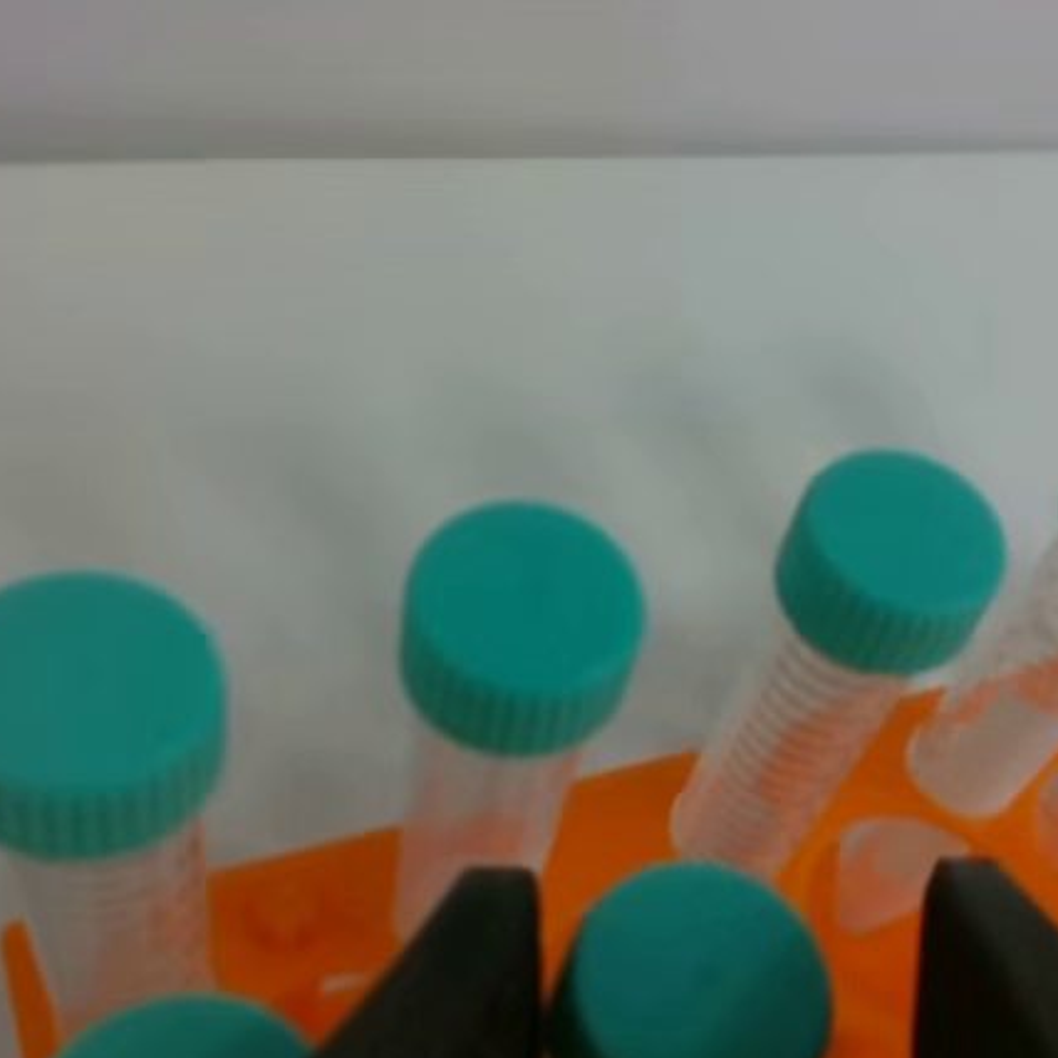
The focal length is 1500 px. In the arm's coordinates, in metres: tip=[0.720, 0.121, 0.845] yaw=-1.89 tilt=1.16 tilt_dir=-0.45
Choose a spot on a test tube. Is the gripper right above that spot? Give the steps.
Test tube: at (690, 1004)
Spot straight below the gripper: (736, 968)
Error right in the picture ≈ -0.008 m
Error up in the picture ≈ -0.012 m
Picture right, in the arm's axes = (cos(yaw), sin(yaw)) = (cos(-1.89), sin(-1.89)) = (-0.314, -0.949)
Picture up, in the arm's axes = (-sin(yaw), cos(yaw)) = (0.949, -0.314)
Move = error right × picture right + error up × picture up = -0.008 × (-0.314, -0.949) + (-0.012) × (0.949, -0.314) = (-0.009, 0.011) m
New position = tip + move = (0.720, 0.121) + (-0.009, 0.011) = (0.711, 0.132) m
Distance to move = √((-0.009)² + 0.011²) = 0.014 m
Lined up (within 0.02 m)? 0.014 < 0.02, so yes
